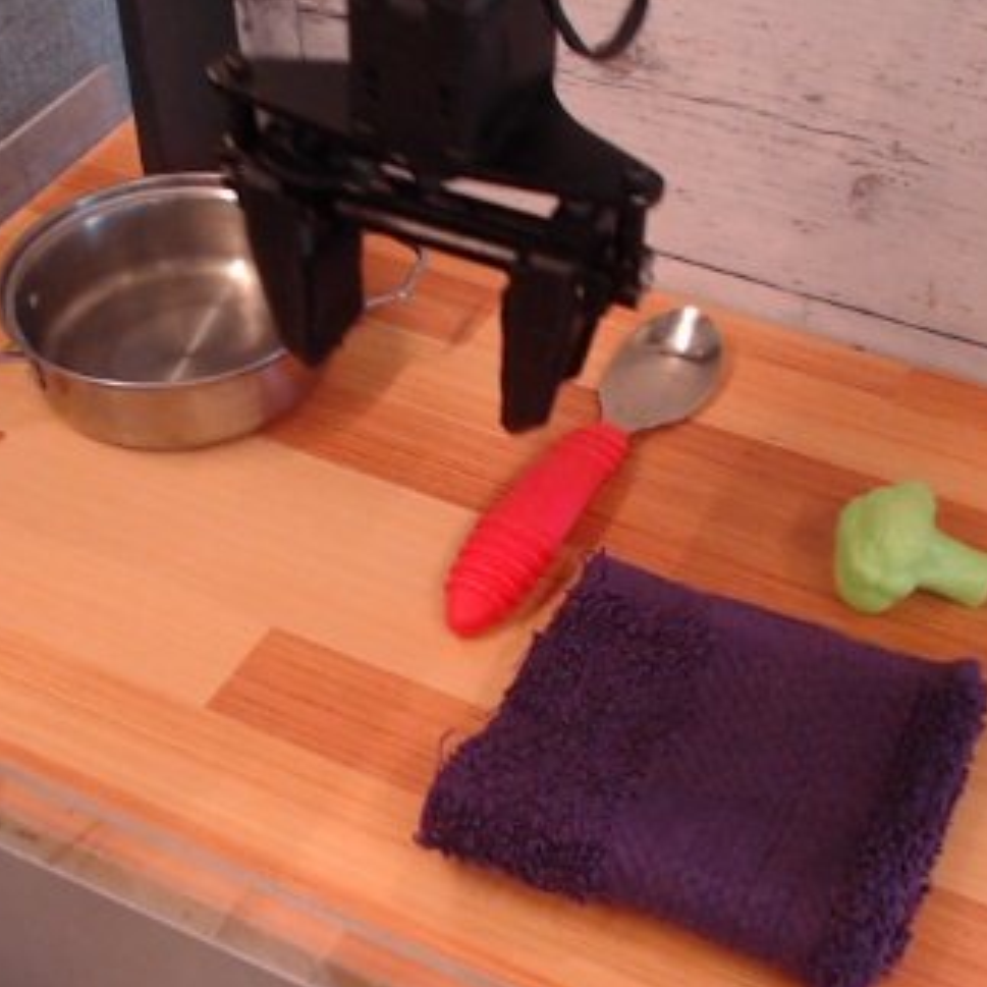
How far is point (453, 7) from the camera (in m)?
0.355
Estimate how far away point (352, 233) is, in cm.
43.5
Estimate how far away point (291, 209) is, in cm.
40.2
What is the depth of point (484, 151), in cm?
38.3
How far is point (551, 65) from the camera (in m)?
0.405
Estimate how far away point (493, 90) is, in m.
0.377
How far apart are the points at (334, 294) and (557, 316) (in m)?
0.070
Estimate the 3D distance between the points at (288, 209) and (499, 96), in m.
0.054
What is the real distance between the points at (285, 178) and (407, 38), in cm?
5.2
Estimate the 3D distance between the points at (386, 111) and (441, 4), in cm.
3.0
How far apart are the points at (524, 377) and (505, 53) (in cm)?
7.0
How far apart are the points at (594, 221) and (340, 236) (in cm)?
7.1
